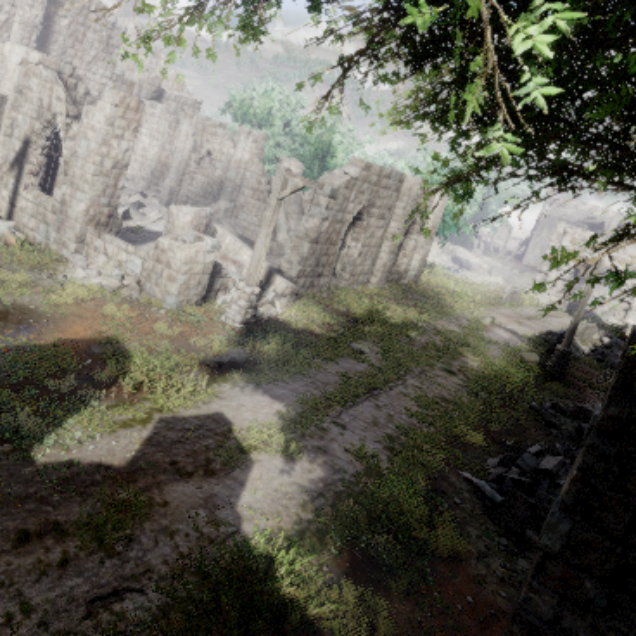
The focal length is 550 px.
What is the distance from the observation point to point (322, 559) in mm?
8284

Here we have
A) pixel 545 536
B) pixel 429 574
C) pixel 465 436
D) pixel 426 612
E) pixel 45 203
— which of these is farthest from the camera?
pixel 45 203

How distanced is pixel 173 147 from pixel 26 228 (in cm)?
1686

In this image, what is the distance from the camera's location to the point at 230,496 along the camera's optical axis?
8.69 meters

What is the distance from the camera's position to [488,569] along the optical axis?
31.0ft

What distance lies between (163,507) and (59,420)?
8.13 feet

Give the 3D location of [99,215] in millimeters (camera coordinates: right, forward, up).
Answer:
(-7371, 17794, 3469)

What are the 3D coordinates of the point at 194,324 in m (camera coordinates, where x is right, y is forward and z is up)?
(-3.45, 15.18, -0.11)

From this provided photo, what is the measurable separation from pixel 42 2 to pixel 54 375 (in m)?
26.3

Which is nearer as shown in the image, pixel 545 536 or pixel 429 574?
pixel 545 536

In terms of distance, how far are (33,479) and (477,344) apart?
60.1 ft

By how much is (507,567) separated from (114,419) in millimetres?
6840

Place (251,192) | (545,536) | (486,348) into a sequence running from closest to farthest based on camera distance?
(545,536), (486,348), (251,192)

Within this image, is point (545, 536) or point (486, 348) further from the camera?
point (486, 348)

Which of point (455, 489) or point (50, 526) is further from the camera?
point (455, 489)

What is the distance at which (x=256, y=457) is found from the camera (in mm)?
9954

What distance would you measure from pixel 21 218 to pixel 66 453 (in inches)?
563

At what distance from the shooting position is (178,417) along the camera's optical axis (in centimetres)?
1017

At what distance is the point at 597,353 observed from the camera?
28481mm

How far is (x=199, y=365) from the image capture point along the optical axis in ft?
42.3

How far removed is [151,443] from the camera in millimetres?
9242

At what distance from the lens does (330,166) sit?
131 ft

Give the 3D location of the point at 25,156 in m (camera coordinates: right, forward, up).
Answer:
(-10.83, 19.07, 5.95)
